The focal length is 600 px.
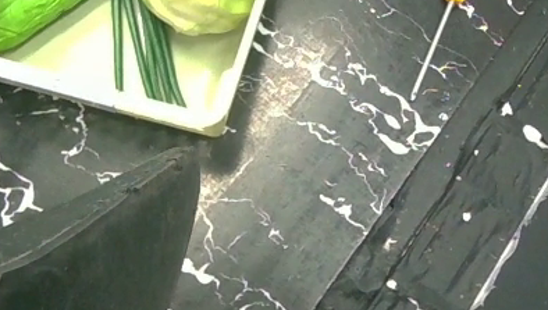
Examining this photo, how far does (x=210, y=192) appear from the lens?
45.4cm

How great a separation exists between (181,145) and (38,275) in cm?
37.4

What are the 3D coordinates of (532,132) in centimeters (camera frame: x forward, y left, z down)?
(46.7, -21.1, -1.7)

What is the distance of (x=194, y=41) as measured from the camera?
0.473 m

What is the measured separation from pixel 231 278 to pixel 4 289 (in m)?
0.365

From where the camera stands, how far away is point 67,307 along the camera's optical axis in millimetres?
97

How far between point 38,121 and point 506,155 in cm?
35.2

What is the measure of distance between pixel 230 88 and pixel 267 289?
148 millimetres

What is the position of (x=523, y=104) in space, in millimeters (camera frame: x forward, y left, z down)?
(472, -207, -40)

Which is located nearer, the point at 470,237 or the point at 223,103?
the point at 223,103

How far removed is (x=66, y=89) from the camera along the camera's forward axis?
1.252 ft

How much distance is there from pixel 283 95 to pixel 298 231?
0.104m

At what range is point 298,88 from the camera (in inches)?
18.58

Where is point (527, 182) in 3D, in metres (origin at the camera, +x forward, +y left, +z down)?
(0.458, -0.202, 0.024)

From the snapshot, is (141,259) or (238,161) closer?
(141,259)

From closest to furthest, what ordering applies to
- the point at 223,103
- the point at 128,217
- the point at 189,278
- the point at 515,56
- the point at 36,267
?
the point at 36,267
the point at 128,217
the point at 223,103
the point at 189,278
the point at 515,56

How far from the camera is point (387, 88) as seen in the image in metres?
0.473

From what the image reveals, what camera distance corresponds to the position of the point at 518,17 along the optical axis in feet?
1.605

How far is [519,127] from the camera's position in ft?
1.536

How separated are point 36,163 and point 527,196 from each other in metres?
0.363

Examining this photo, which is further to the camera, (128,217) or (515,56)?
(515,56)

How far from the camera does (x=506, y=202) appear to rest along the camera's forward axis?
1.492 ft

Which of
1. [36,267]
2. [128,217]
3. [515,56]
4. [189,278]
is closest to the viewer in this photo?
[36,267]
